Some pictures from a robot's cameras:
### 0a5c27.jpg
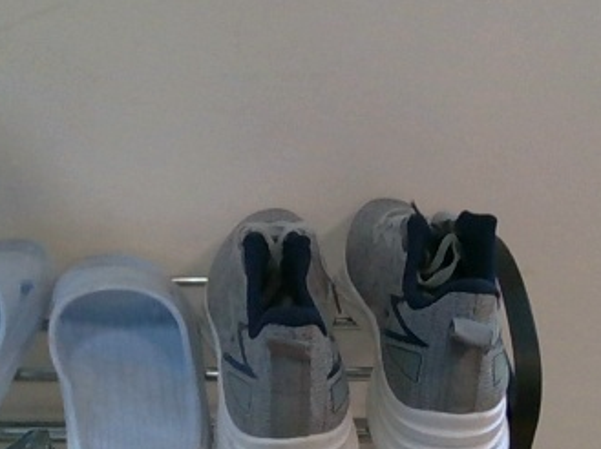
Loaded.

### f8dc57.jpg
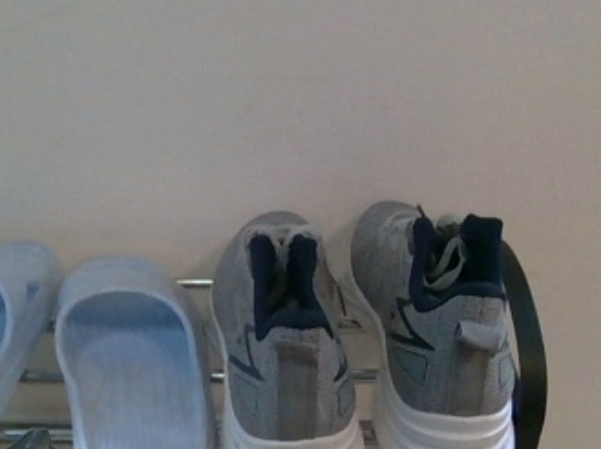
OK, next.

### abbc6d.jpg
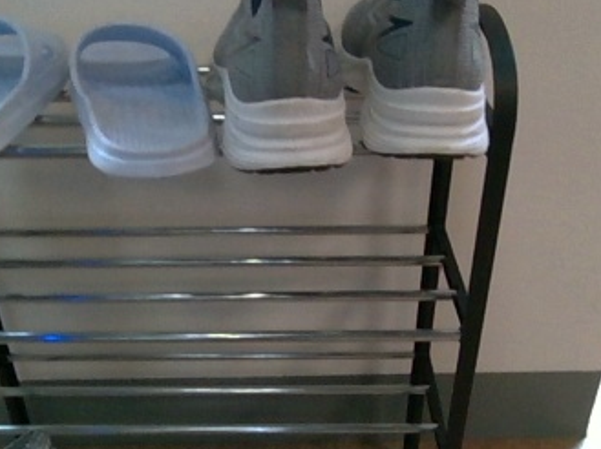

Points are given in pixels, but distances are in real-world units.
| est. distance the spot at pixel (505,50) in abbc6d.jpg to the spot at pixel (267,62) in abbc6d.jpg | 154 millimetres |
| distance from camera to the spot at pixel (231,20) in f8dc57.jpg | 547 millimetres |
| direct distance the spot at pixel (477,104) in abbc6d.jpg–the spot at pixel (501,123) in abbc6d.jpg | 20 millimetres |
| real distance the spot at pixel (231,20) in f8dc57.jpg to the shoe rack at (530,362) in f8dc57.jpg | 320 millimetres |
